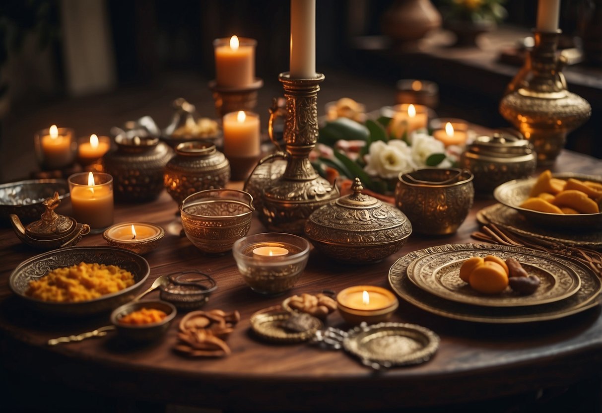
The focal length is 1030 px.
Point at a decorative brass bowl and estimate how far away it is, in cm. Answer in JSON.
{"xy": [73, 259], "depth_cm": 141.0}
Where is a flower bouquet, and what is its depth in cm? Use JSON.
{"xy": [376, 153], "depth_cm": 172.4}
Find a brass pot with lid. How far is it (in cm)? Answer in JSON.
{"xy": [358, 228], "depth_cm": 141.3}
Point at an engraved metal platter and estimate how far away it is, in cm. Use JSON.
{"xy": [460, 291], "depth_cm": 132.0}
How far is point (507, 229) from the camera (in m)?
1.562
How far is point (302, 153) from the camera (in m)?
1.513
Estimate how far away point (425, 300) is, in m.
1.308
